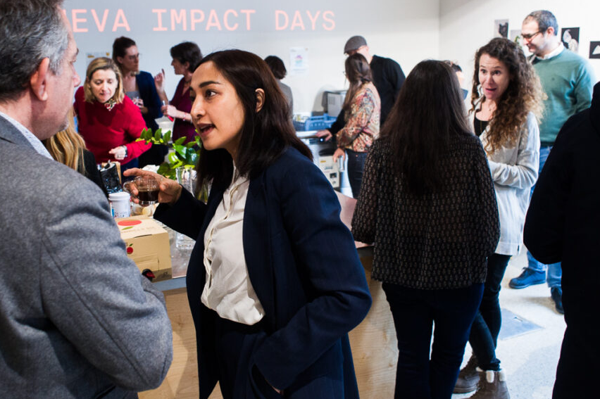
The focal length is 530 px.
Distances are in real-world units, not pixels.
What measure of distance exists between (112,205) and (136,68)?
2383mm

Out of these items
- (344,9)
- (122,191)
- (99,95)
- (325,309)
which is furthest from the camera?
(344,9)

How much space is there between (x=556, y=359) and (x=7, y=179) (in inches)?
110

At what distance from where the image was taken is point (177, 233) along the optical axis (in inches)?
79.3

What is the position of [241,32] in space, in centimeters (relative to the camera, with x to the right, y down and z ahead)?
(-59, -171, 530)

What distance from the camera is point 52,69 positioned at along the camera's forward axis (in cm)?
79

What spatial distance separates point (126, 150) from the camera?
3.08 metres

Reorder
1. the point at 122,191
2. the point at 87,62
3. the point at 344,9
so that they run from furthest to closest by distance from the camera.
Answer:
1. the point at 344,9
2. the point at 87,62
3. the point at 122,191

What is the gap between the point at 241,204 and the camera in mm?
1294

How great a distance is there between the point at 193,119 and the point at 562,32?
4438 millimetres

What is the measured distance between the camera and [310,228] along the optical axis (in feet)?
3.86

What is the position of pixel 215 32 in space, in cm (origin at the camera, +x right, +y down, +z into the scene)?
(-85, -166, 516)

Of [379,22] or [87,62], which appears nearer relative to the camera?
[87,62]

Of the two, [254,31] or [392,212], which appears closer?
[392,212]

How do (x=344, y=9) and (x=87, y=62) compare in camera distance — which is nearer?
(x=87, y=62)

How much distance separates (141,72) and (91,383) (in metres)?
3.74

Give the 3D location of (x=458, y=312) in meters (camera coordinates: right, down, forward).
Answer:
(0.51, 0.37, 1.80)

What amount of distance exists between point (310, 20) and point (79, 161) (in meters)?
4.15

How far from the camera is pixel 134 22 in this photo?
15.7 ft

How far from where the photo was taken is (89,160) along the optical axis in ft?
6.91

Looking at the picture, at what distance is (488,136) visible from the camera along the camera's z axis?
241 centimetres

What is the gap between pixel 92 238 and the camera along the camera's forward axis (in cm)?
72

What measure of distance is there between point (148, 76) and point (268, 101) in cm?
322
